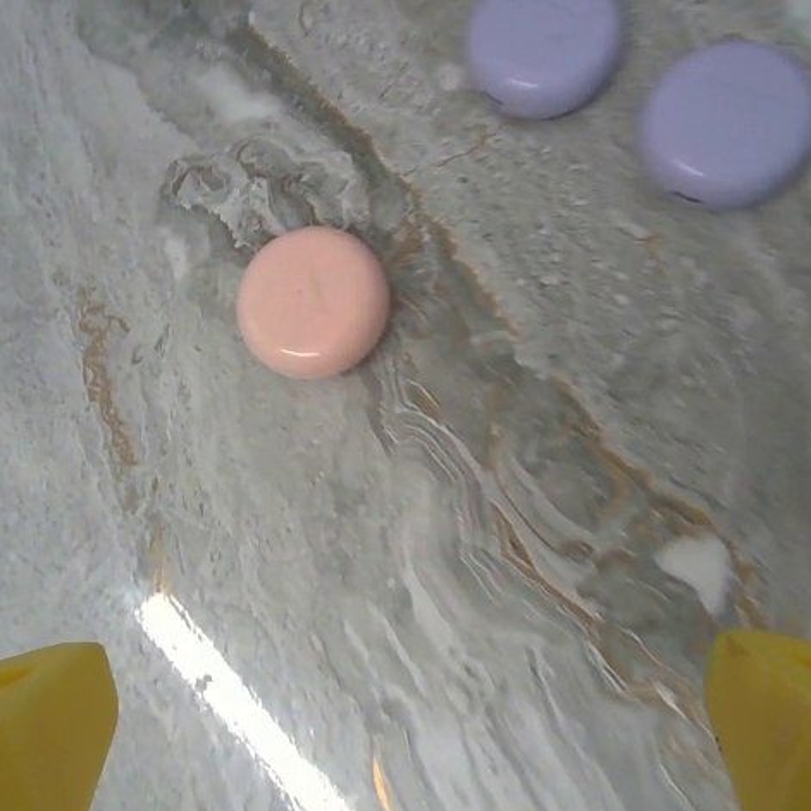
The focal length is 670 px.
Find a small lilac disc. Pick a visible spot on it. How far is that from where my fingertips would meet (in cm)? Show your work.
Where the fingertips would meet: pixel (409, 668), depth ≈ 9.3 cm
Small lilac disc: pixel (730, 121), depth ≈ 19.1 cm
Ahead = object depth - fingertip depth = 19.1 - 9.3 = 9.8 cm
Right of the fingertips ≈ 9.3 cm
Down from the fingertips ≈ -11.9 cm
Total distance = √(ahead² + right² + down²) = √(9.8² + 9.3² + (-11.9)²) = 18.0 cm
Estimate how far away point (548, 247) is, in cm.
21.5
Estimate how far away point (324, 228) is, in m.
0.215
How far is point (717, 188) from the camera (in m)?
0.192
